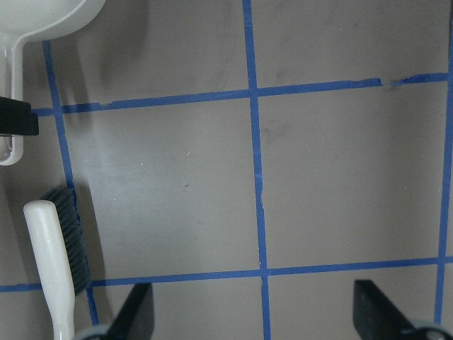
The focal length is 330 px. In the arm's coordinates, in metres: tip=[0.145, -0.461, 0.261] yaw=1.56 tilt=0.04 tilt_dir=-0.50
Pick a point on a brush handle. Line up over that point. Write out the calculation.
Brush handle: pixel (41, 216)
Going straight down, the gripper lands at: (242, 186)
Error right in the picture ~ -0.233 m
Error up in the picture ~ -0.020 m
Picture right, in the arm's axes = (cos(yaw), sin(yaw)) = (cos(1.56), sin(1.56)) = (0.011, 1.000)
Picture up, in the arm's axes = (-sin(yaw), cos(yaw)) = (-1.000, 0.011)
Move = error right * picture right + error up * picture up = -0.233 * (0.011, 1.000) + (-0.020) * (-1.000, 0.011) = (0.017, -0.233) m
New position = tip + move = (0.145, -0.461) + (0.017, -0.233) = (0.162, -0.694) m
Distance to move = sqrt(0.017**2 + (-0.233)**2) = 0.234 m
Already lined up (within 0.02 m)? 0.234 >= 0.02, so no
